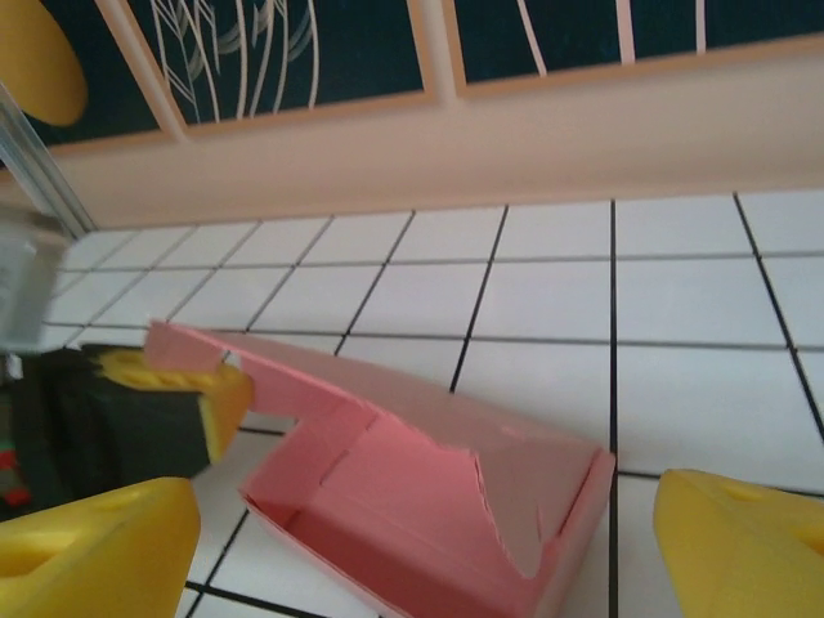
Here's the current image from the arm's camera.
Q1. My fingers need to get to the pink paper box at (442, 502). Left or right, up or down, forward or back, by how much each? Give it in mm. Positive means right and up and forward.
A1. +14, -140, +131

